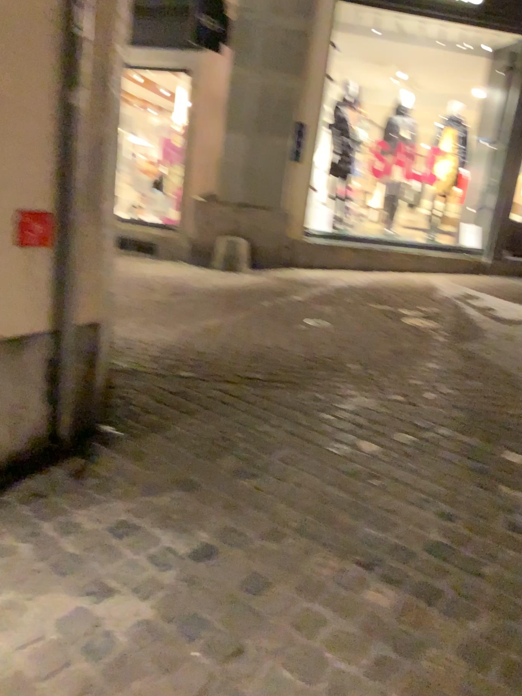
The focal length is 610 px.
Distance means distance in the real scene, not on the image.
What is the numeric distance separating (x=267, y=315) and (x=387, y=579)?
2.98 metres

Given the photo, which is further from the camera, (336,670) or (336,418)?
(336,418)

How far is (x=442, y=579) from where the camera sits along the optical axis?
1.77 meters

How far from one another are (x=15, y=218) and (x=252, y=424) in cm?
123

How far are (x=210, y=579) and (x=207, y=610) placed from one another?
0.11m

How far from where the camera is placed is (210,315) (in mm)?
4448

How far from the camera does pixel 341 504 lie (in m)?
2.08

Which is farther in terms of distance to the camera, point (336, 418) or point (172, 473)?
point (336, 418)

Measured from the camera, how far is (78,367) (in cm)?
245

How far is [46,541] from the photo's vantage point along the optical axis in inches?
71.0

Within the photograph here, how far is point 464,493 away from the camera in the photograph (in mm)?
2203

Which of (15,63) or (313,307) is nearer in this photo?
(15,63)

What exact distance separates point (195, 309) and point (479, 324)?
2.22 metres

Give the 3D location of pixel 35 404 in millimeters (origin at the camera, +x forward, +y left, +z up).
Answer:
(2303, 852, -213)

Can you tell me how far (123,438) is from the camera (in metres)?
2.41

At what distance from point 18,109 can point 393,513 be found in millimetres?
1800

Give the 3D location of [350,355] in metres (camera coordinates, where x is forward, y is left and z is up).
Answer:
(3.67, -0.54, -0.05)

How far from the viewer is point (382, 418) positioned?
2.76 meters

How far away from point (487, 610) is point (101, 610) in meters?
1.04

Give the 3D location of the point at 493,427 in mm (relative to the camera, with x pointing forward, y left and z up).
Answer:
(2781, -1063, -363)

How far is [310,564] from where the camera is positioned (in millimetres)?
1797

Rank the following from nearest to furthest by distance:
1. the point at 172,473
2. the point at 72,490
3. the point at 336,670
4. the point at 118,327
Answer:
the point at 336,670
the point at 72,490
the point at 172,473
the point at 118,327

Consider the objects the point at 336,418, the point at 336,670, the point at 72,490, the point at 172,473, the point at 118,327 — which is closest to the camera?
the point at 336,670
